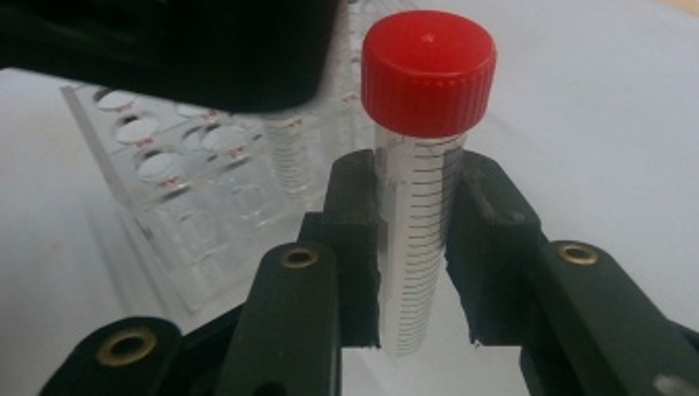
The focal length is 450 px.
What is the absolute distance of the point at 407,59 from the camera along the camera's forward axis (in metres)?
0.062

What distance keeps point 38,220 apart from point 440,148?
240mm

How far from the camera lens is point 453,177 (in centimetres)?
7.6

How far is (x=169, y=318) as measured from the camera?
198 mm

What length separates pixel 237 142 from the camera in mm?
167

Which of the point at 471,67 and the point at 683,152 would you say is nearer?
the point at 471,67

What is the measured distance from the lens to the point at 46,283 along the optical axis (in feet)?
0.700

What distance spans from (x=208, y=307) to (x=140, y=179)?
0.070m

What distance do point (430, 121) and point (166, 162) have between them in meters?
0.123

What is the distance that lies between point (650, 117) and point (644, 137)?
22 mm

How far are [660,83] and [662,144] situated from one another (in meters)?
0.063

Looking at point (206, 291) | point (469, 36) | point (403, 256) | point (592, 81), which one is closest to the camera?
point (469, 36)

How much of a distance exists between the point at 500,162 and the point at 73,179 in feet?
0.770

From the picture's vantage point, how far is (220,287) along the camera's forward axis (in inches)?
8.01

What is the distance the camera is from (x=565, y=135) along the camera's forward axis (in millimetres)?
257

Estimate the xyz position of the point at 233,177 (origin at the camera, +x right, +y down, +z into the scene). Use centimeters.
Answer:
(-4.2, -0.8, 16.6)

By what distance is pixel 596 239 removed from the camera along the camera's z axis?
20.9cm

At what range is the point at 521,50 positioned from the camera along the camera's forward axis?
0.316m

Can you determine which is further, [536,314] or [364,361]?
[364,361]

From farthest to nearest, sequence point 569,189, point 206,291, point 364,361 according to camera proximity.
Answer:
point 569,189, point 206,291, point 364,361

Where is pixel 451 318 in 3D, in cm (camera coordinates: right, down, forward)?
(4.3, 5.1, 18.9)

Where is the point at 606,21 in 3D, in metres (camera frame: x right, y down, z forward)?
(0.201, -0.138, 0.337)
